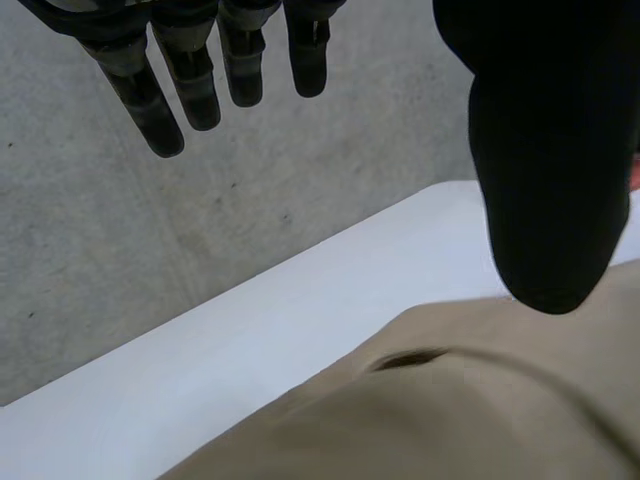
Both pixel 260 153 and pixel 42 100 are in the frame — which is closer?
pixel 42 100

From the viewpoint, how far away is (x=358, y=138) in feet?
2.750

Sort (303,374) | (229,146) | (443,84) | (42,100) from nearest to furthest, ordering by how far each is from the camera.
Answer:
1. (303,374)
2. (42,100)
3. (229,146)
4. (443,84)

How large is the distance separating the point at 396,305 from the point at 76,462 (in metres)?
0.374

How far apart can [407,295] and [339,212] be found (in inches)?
14.80

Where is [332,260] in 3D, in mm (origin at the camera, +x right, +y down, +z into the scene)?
(20, 30, 692)

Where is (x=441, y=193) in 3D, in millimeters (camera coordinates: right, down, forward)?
(272, -112, 885)

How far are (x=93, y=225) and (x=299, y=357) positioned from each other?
371 mm

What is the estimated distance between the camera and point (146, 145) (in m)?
0.602

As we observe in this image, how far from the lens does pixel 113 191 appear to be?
58.2 centimetres

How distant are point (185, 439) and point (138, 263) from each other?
1.073ft

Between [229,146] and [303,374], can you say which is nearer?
[303,374]

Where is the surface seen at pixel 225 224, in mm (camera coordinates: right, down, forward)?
(-167, -33, 688)

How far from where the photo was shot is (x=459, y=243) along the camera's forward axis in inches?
22.86

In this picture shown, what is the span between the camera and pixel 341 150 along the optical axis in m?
0.815

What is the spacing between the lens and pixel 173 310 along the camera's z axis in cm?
65.1

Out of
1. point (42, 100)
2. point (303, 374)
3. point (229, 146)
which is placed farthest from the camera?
point (229, 146)

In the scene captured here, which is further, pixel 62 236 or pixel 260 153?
pixel 260 153

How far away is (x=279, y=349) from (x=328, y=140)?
475mm

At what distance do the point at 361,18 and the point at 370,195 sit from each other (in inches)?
14.52

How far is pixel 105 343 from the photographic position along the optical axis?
0.596 meters

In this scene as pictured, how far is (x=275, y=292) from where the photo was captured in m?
0.630

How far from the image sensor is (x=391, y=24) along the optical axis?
86.1 cm
